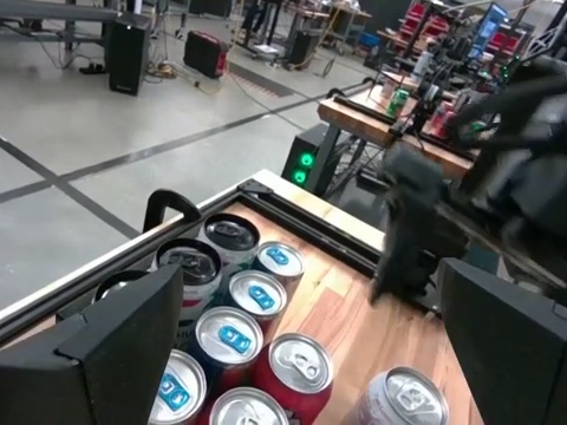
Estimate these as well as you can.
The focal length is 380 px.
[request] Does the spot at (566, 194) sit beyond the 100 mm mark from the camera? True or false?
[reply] true
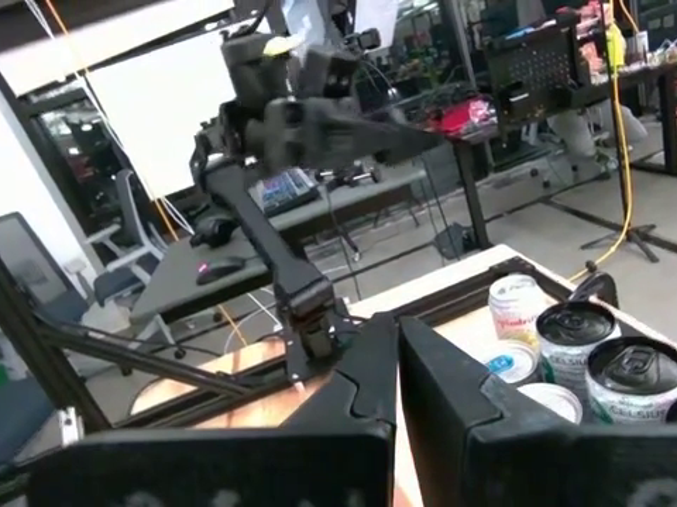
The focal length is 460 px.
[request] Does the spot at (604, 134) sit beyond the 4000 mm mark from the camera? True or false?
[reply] false
